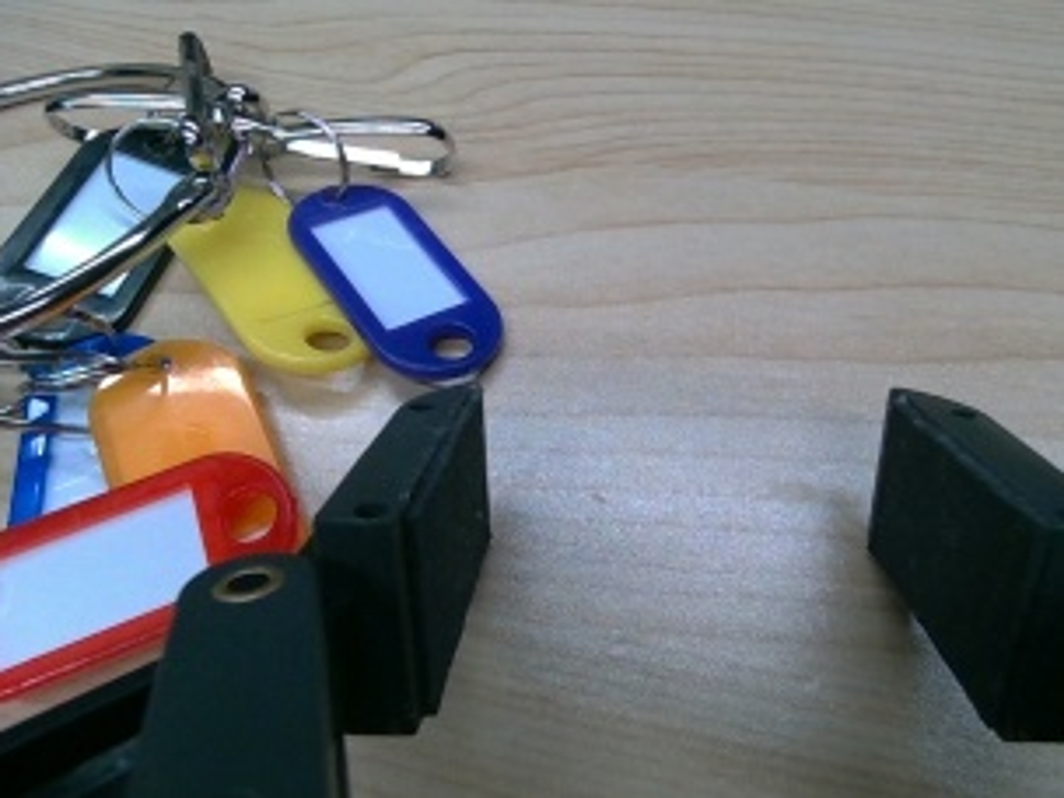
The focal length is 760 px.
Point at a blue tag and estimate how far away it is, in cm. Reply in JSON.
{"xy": [390, 285], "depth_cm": 12.3}
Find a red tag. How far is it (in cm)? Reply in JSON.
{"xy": [103, 572], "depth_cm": 9.6}
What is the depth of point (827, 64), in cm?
15.9
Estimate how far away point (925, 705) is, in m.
0.10
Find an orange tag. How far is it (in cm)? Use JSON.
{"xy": [176, 411], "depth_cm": 10.9}
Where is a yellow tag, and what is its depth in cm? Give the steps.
Position in the image: (264, 285)
Endpoints: (228, 324), (309, 270)
Size in the image = √((309 − 228)² + (324 − 270)²) = 97 px
Physical size ≈ 1.5 cm
Distance = focal length × physical size / size in the image = 760 × 1.5 / 97 = 11.8 cm
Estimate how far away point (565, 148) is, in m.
0.15
